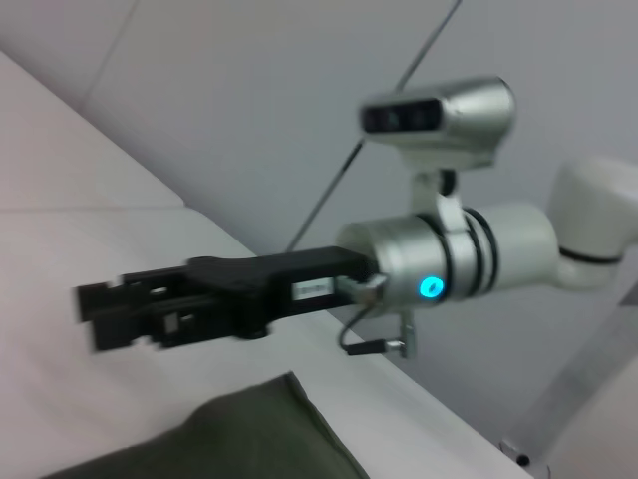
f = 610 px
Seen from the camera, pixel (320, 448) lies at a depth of 43.2 cm.
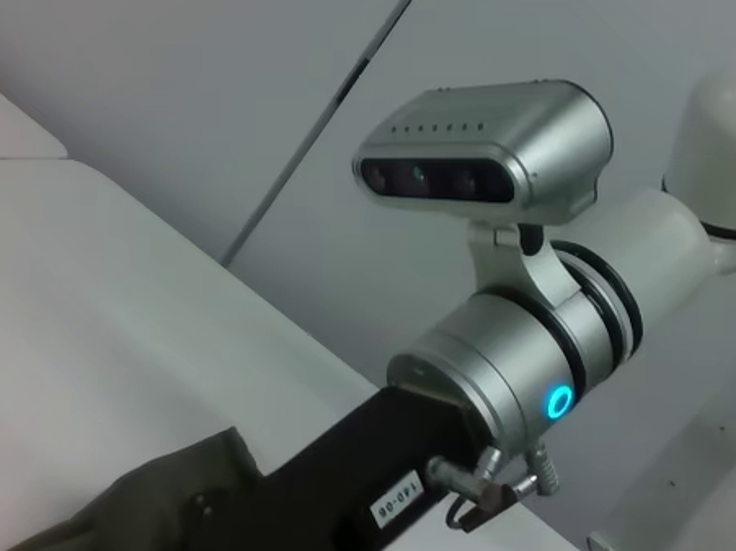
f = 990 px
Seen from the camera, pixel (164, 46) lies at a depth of 84.7 cm.
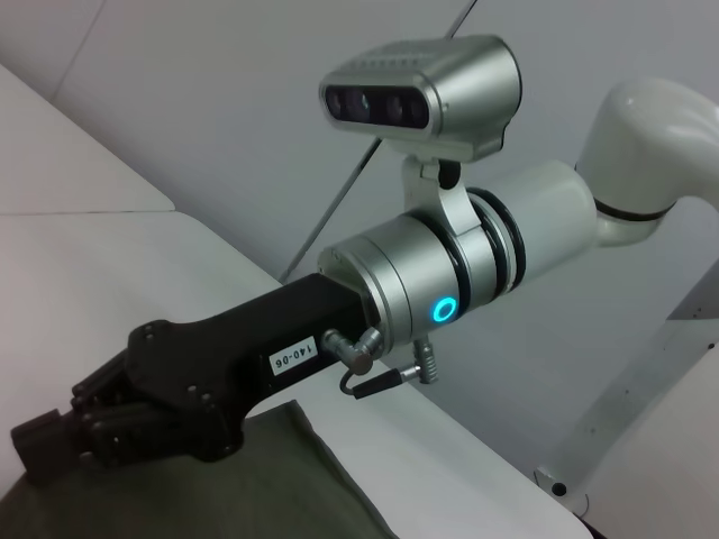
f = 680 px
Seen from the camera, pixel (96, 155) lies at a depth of 81.8 cm.
